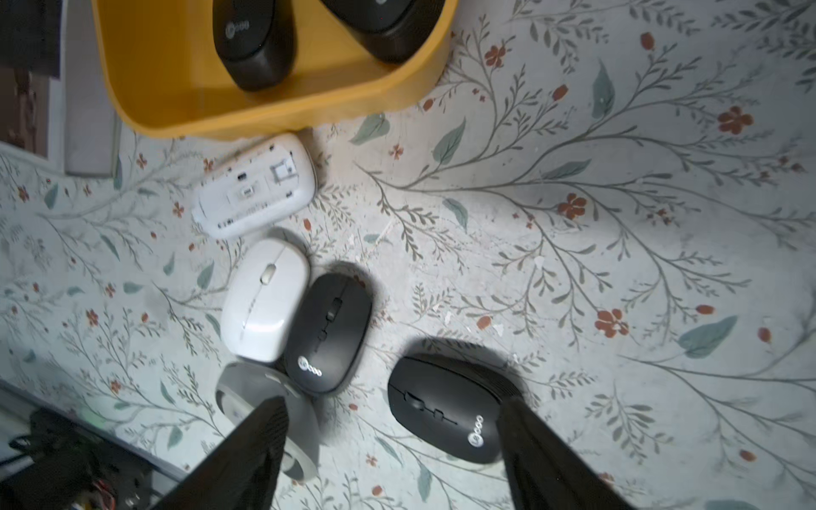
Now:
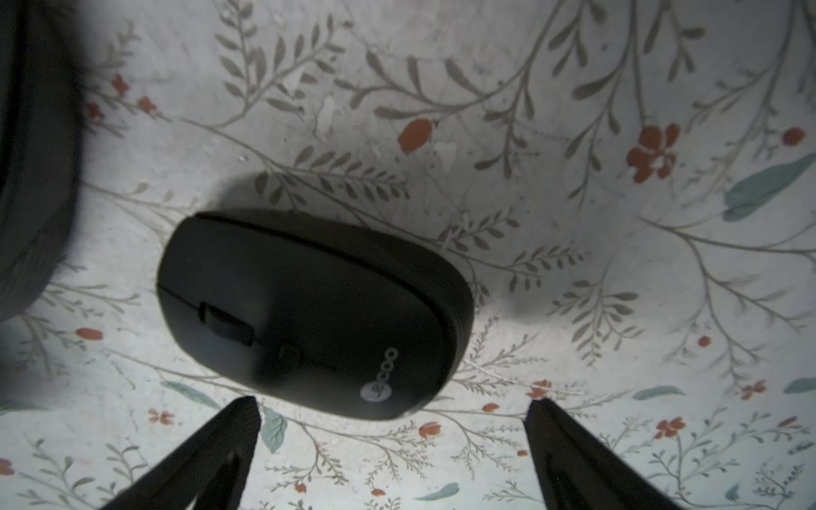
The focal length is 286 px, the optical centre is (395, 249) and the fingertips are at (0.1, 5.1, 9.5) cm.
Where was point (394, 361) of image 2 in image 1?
[481, 423]
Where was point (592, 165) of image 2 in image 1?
[576, 330]
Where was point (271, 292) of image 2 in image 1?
[431, 388]
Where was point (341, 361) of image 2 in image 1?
[459, 420]
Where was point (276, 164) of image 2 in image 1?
[430, 335]
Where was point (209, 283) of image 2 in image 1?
[408, 383]
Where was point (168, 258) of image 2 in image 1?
[393, 373]
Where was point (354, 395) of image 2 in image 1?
[465, 440]
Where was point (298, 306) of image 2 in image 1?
[441, 394]
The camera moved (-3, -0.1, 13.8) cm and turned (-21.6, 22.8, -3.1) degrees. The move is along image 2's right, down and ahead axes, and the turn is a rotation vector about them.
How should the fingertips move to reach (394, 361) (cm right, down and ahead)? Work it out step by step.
Match in image 1: (481, 423)
Lens distortion: small, but non-square pixels can throw off triangulation
Estimated depth ~ 8.1 cm
Right of the camera ~ 0.0 cm
Down from the camera ~ 2.9 cm
Offset = (right, down, depth) - fingertips = (0.0, 2.9, 8.1) - (0.1, 5.1, 9.5) = (-0.1, -2.2, -1.4) cm
Between the fingers? no
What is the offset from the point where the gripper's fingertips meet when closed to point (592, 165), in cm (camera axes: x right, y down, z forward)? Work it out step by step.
Match in image 1: (576, 330)
Lens distortion: small
Corrected for the turn = (576, 330) rotated by (21.6, -22.8, 3.1) degrees = (438, 221)
Parallax in x = 438 - 592 = -154 px
Pixels from centre = 438 - 395 = 43 px
Depth = (focal length * move right - pixels from centre * move ahead) / parallax = (286 * (-3) - 43 * 13.8) / (-154) = (-858 - 593.4) / (-154) = -1451.4 / (-154) = 9.4 cm
Right of the camera ~ 6.5 cm
Down from the camera ~ -2.6 cm
Offset = (right, down, depth) - fingertips = (6.5, -2.6, 9.4) - (0.1, 5.1, 9.5) = (6.4, -7.7, -0.1) cm
Between the fingers? no
